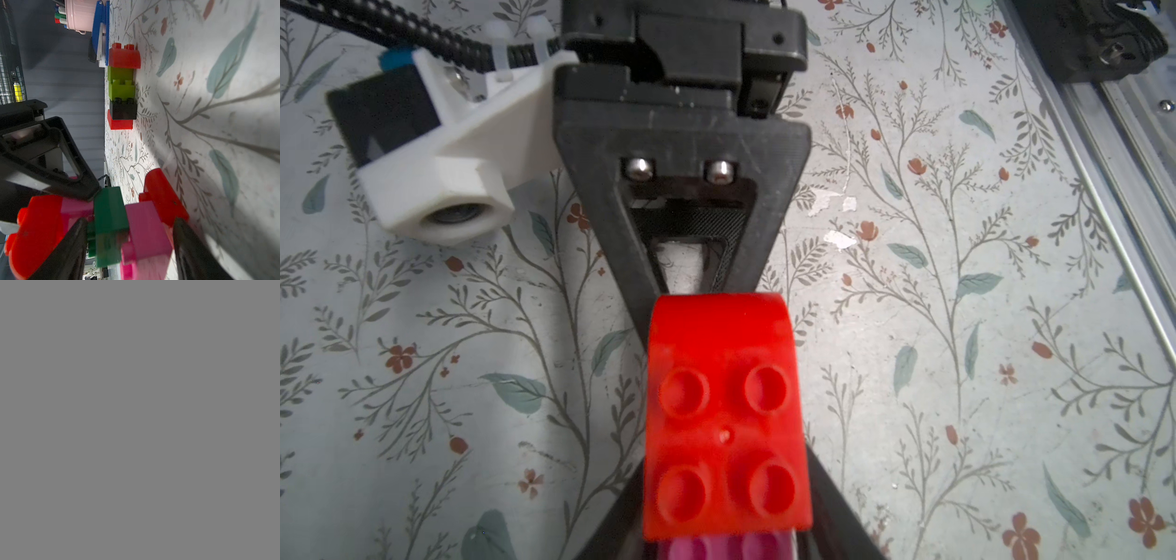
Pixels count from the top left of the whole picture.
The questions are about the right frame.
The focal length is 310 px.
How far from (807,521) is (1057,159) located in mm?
276

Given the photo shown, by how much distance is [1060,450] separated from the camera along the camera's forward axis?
0.154m

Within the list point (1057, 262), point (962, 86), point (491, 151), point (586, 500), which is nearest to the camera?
point (491, 151)

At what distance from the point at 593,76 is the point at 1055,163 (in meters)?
0.280

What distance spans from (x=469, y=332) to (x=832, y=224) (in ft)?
0.659

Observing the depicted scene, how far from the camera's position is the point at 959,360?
16.5cm

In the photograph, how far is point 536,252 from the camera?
170 mm

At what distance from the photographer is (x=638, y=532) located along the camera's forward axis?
6.4 centimetres

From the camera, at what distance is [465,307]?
15.9cm

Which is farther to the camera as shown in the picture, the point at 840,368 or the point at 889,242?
the point at 889,242

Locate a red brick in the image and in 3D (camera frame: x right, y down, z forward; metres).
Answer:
(724, 411), at (-0.001, 0.026, 0.065)

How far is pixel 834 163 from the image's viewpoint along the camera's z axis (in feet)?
0.642

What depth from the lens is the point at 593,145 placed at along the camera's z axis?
0.083 metres

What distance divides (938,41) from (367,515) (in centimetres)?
41.5

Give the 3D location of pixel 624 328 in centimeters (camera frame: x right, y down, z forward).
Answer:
(-5.2, 2.4, 16.1)

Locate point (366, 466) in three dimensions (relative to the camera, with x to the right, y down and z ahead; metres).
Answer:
(-0.160, 0.078, 0.138)

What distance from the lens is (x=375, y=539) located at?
131 millimetres

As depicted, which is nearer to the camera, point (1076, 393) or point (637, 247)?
point (637, 247)
